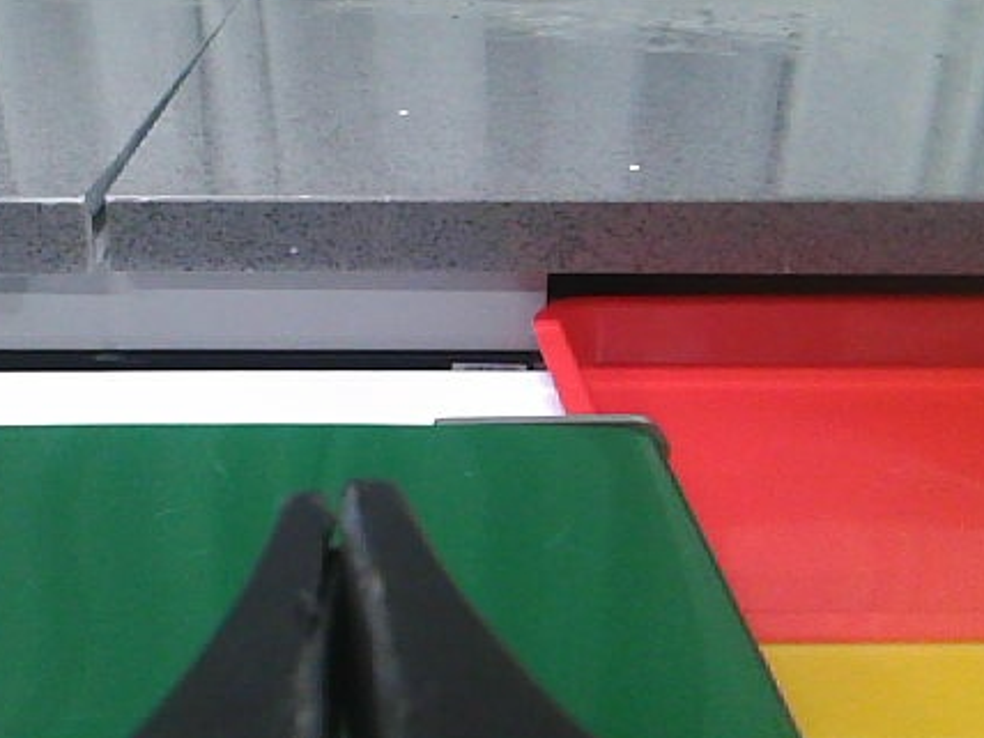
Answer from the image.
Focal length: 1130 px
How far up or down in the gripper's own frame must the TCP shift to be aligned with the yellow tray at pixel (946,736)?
Down 7.2 in

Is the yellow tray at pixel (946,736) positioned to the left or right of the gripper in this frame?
Right

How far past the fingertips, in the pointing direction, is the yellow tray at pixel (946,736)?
6.9 in

